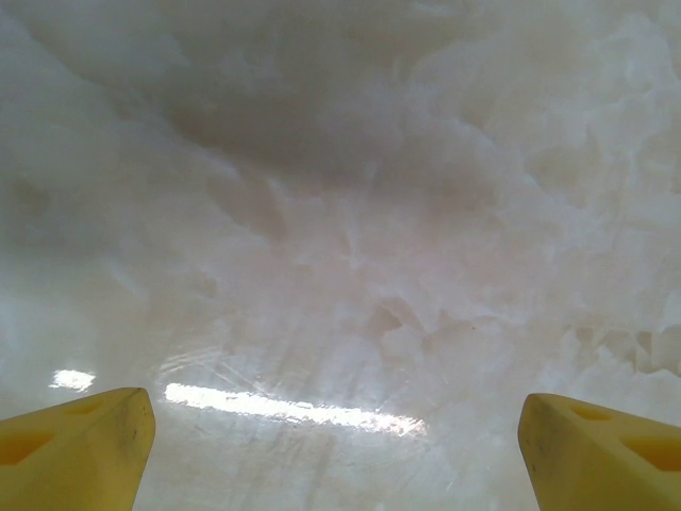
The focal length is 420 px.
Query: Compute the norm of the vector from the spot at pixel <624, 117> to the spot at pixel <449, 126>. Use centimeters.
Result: 8 centimeters
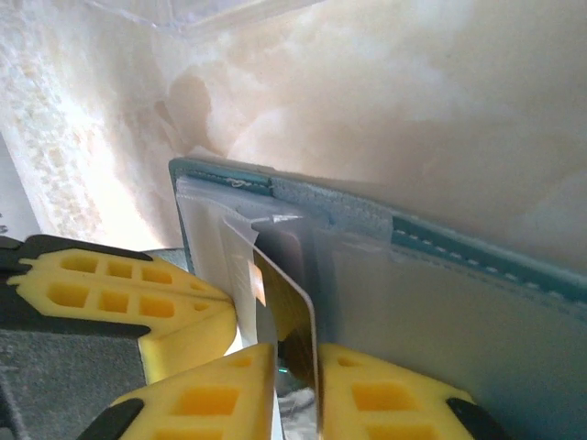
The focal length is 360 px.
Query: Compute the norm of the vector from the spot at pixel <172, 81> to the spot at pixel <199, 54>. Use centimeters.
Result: 2 centimeters
